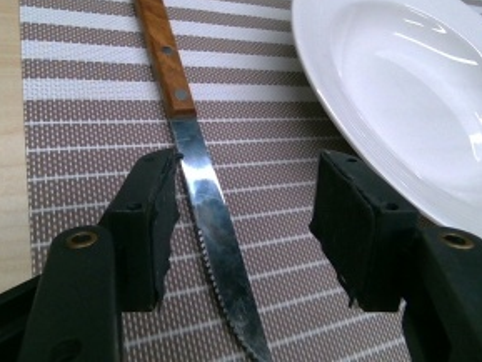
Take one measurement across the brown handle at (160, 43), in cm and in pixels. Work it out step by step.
Actual span ≈ 1.4 cm
Opposite edges: (147, 48), (174, 40)
Apparent span = √((174 − 147)² + (48 − 40)²) = 28 px
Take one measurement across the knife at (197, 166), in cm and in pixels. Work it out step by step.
Actual span ≈ 1.4 cm
Opposite edges: (182, 171), (211, 162)
Apparent span = √((211 − 182)² + (171 − 162)²) = 30 px
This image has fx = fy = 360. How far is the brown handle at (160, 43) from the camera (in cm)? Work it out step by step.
Distance from the camera = focal length × actual span / apparent span = 360 × 1.4 / 28 = 18.0 cm
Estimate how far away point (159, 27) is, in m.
0.186
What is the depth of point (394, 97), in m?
0.226
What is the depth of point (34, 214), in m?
0.131
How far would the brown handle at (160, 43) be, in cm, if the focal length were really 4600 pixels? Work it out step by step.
Distance from the camera = focal length × actual span / apparent span = 4600 × 1.4 / 28 = 230.0 cm
